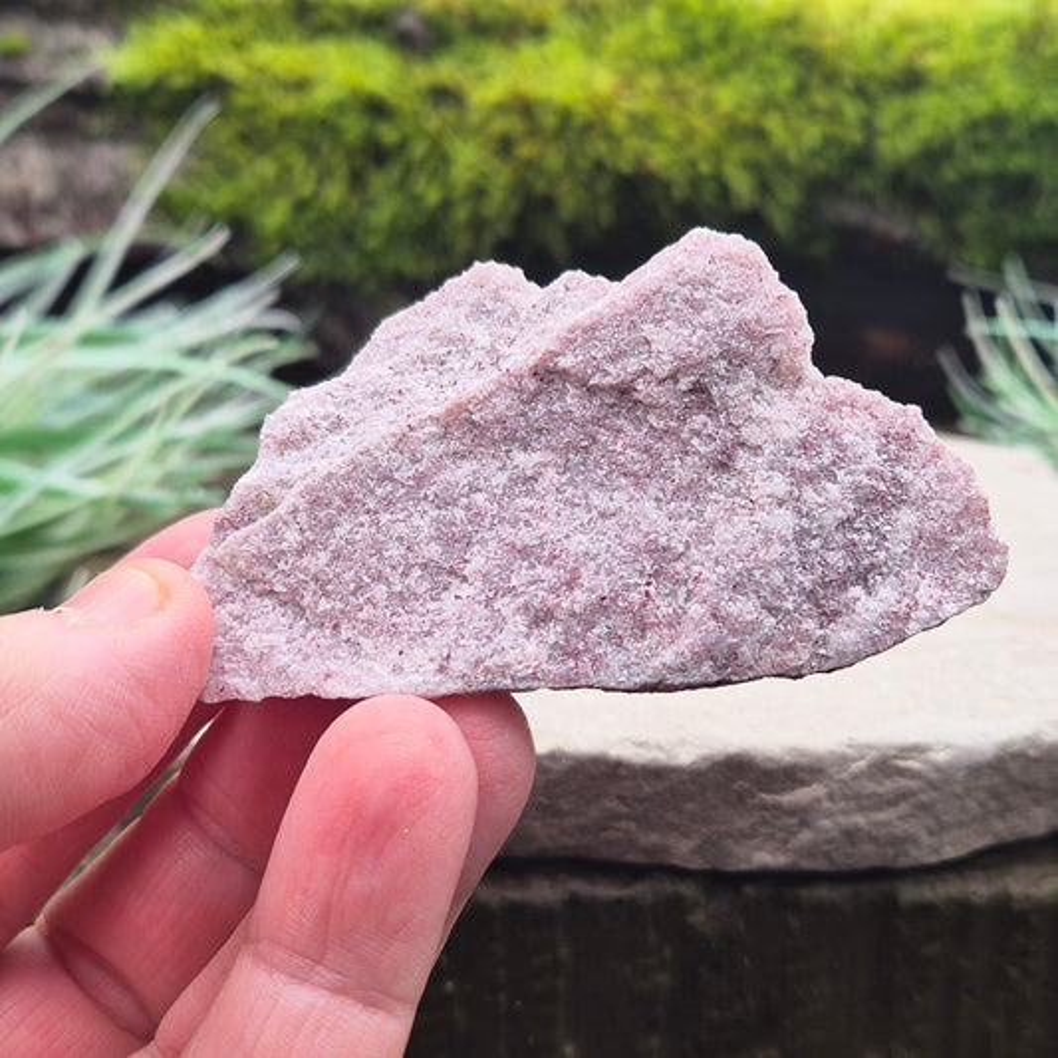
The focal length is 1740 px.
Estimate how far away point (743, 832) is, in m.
0.228
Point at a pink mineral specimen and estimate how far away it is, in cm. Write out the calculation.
Location: (590, 497)
Endpoints: (215, 532), (965, 467)
Size in pixels = √((965 − 215)² + (532 − 467)²) = 753 px
Real size ≈ 7.9 cm
Distance = focal length × real size / size in pixels = 1740 × 7.9 / 753 = 18.3 cm
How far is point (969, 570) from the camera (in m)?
0.179
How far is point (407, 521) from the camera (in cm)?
18.3
